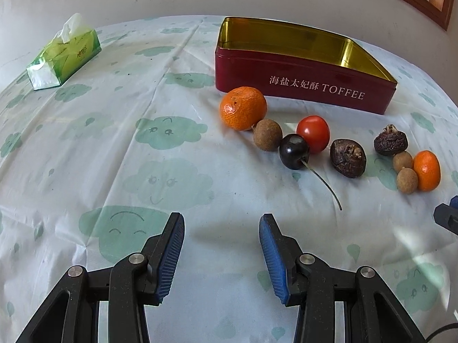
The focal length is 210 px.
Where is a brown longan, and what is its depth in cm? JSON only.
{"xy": [267, 134], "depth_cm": 15.9}
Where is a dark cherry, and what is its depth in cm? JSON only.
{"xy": [293, 151], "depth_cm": 14.6}
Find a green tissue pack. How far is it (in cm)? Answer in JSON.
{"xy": [63, 54], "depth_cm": 24.4}
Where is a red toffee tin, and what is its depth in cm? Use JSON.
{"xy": [302, 82], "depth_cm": 20.6}
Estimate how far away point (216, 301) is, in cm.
10.1
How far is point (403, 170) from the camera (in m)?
0.140
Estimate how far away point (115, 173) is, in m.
0.156
